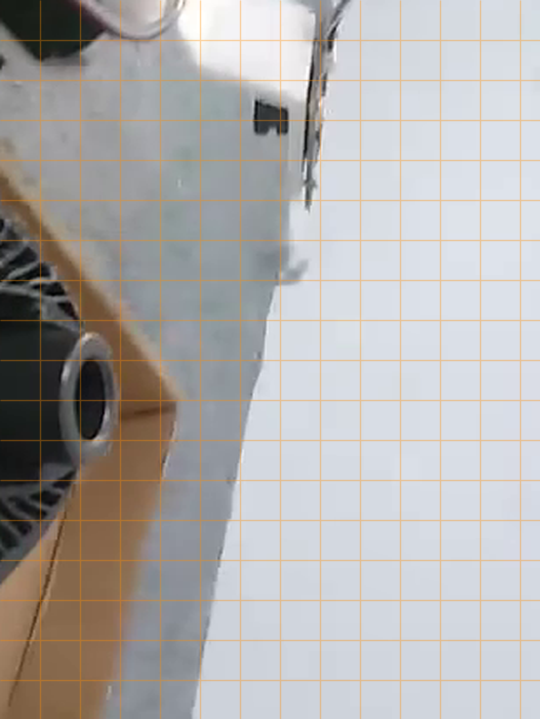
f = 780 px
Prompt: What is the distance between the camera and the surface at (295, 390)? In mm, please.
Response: 496

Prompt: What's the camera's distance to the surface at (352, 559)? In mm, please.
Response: 424

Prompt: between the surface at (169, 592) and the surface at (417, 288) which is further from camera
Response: surface at (417, 288)

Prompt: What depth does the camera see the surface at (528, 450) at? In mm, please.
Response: 427

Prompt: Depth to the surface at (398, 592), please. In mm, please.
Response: 406

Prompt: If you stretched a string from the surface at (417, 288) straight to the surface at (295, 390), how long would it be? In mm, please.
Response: 101

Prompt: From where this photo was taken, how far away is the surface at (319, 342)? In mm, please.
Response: 511

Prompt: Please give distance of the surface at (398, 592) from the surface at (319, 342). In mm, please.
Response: 173

